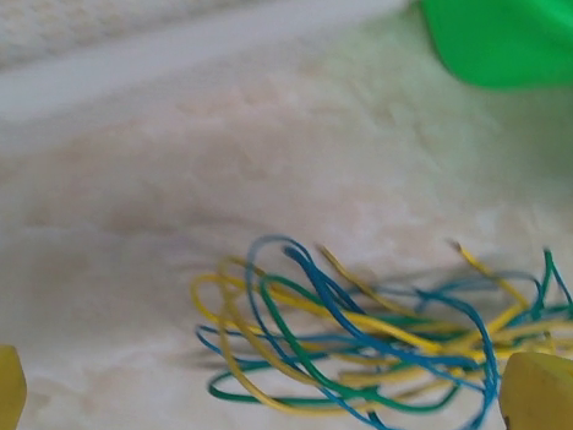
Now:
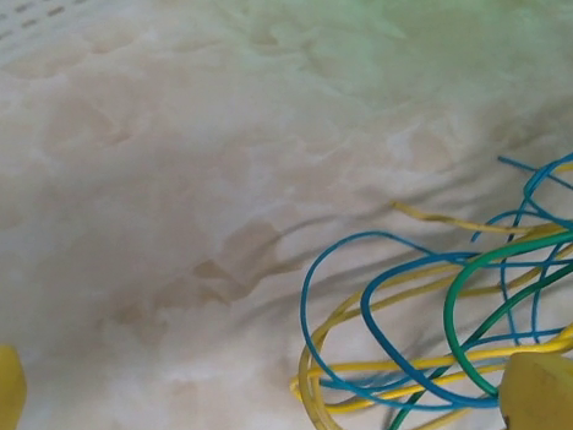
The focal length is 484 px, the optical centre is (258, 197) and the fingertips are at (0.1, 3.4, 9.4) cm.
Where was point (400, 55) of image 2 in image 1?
[496, 145]
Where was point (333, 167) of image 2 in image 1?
[429, 230]
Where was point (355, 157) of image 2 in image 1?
[449, 225]
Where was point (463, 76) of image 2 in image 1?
[549, 172]
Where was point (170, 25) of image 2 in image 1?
[308, 90]
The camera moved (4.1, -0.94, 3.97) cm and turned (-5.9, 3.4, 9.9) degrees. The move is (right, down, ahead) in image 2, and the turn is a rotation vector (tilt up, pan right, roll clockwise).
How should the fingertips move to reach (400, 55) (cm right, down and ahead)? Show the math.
Same point in image 1: (496, 145)
Lens distortion: small
With the camera's turn undone = (496, 145) rotated by (5.9, -3.4, -9.9) degrees = (449, 58)
Disparity in x = 449 - 400 = 49 px
Pixels from centre = 449 - 258 = 191 px
Depth = (focal length * move right - pixels from centre * move ahead) / disparity = (484 * 4.1 - 191 * 3.97) / 49 = (1984.4 - 758.27) / 49 = 1226.13 / 49 = 25.0 cm
Right of the camera = (x - centre x) * depth / focal length = (400 - 258) * 25.0 / 484 = 7.3 cm
Down from the camera = (y - centre y) * depth / focal length = (55 - 197) * 25.0 / 484 = -7.3 cm
From the fingertips = (right, down, depth) - fingertips = (7.3, -7.3, 25.0) - (0.1, 3.4, 9.4) = (7.2, -10.7, 15.6) cm
Between the fingers? no
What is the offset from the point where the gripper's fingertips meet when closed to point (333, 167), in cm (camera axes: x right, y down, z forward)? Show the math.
Same point in image 1: (429, 230)
Lens distortion: small
With the camera's turn undone = (429, 230) rotated by (5.9, -3.4, -9.9) degrees = (396, 153)
Disparity in x = 396 - 333 = 63 px
Pixels from centre = 396 - 258 = 138 px
Depth = (focal length * move right - pixels from centre * move ahead) / disparity = (484 * 4.1 - 138 * 3.97) / 63 = (1984.4 - 547.86) / 63 = 1436.54 / 63 = 22.8 cm
Right of the camera = (x - centre x) * depth / focal length = (333 - 258) * 22.8 / 484 = 3.5 cm
Down from the camera = (y - centre y) * depth / focal length = (167 - 197) * 22.8 / 484 = -1.4 cm
From the fingertips = (right, down, depth) - fingertips = (3.5, -1.4, 22.8) - (0.1, 3.4, 9.4) = (3.4, -4.8, 13.4) cm
Between the fingers? no
